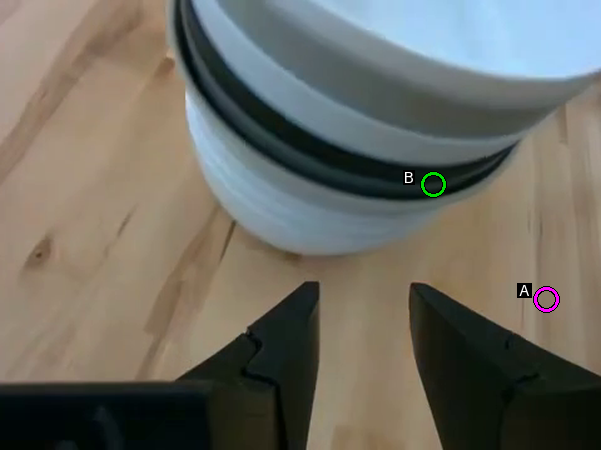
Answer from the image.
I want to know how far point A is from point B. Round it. ~21 cm
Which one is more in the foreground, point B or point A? point B
